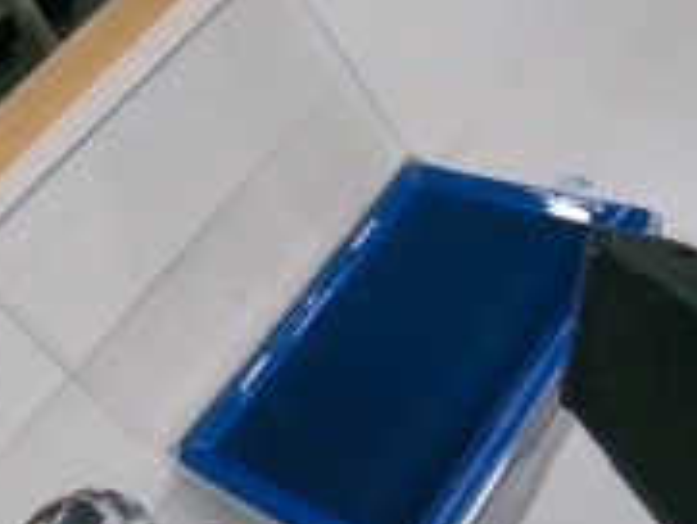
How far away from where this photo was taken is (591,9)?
0.36m

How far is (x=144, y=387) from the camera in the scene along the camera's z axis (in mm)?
283

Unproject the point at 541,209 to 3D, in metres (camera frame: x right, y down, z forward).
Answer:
(0.058, -0.015, 0.272)

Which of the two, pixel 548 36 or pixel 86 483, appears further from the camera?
pixel 548 36

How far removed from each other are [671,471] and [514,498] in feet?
0.44

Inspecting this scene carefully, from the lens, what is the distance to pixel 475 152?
323mm

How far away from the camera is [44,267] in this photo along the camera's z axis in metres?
0.22

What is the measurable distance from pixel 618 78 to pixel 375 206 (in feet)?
0.35

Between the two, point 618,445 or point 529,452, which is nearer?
point 618,445

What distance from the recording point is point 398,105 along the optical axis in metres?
0.35

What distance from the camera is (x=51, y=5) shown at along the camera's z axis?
2.08m

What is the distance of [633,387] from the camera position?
101 mm

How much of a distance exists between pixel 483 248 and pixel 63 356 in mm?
131

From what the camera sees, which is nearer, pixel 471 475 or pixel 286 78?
pixel 471 475

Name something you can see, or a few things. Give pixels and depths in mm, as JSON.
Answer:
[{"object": "open ink pad case", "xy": [413, 352], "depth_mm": 246}]

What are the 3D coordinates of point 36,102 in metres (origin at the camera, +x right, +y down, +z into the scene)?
(-0.186, -0.096, 0.488)

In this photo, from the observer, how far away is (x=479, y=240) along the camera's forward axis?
270 mm

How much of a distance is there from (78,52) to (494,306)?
36.8 centimetres
